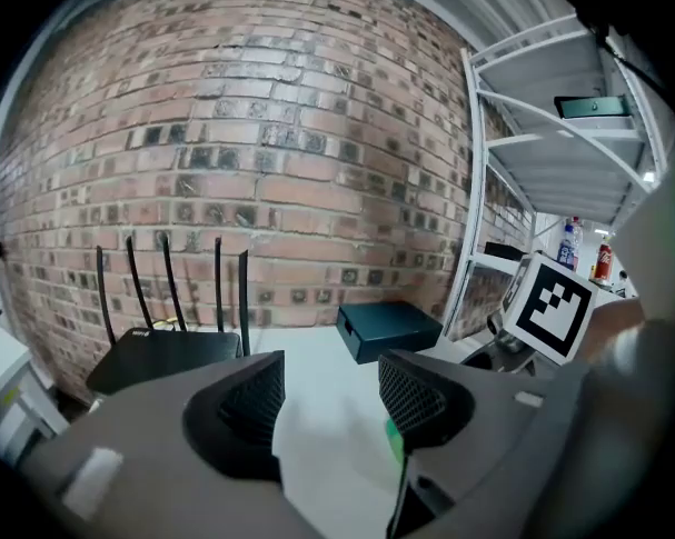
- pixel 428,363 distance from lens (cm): 6.3
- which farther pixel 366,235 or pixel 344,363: pixel 366,235
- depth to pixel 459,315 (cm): 67.9
